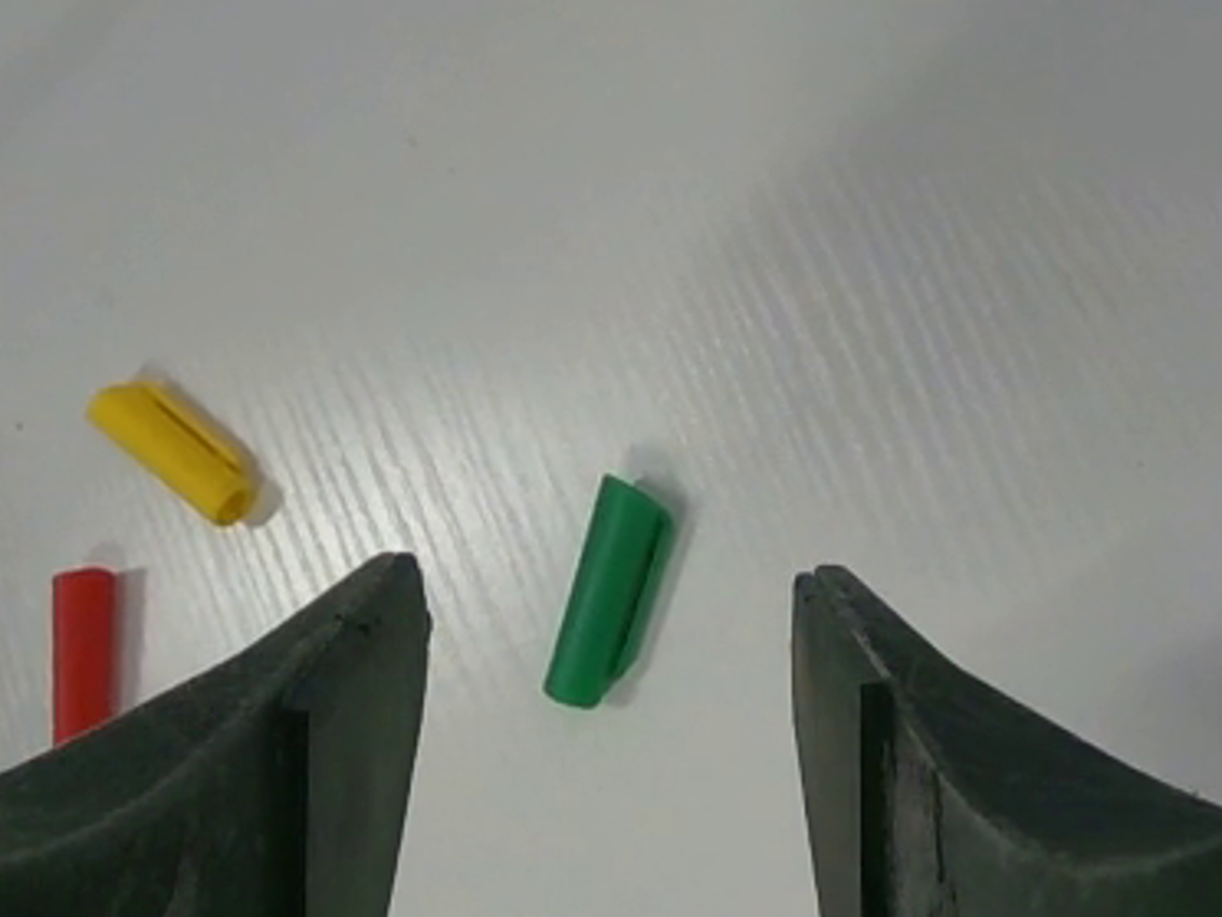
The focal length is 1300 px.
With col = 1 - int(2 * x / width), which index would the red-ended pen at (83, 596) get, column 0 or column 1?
column 1

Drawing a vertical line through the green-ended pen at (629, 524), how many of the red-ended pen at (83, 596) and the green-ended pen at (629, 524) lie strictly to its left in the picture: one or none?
one

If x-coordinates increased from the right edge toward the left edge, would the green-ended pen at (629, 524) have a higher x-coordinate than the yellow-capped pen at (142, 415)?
no

